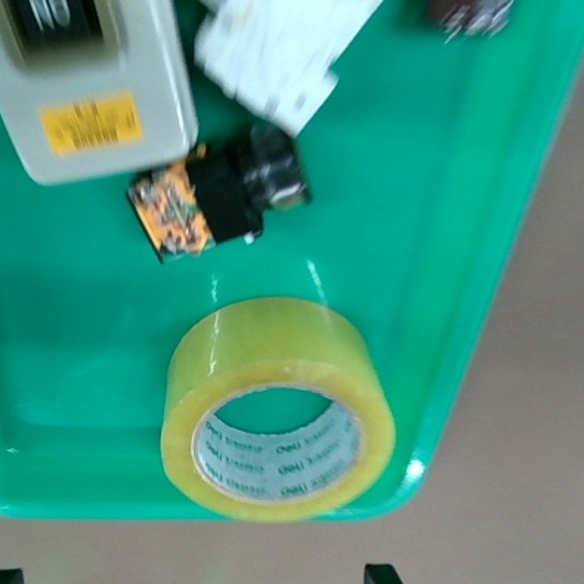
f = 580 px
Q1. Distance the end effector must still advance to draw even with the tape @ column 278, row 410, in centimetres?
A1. 16.2 cm or so.

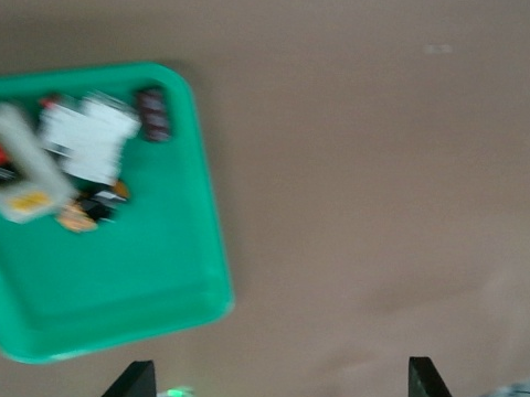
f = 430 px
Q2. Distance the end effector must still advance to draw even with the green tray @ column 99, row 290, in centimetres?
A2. 34.8 cm or so.

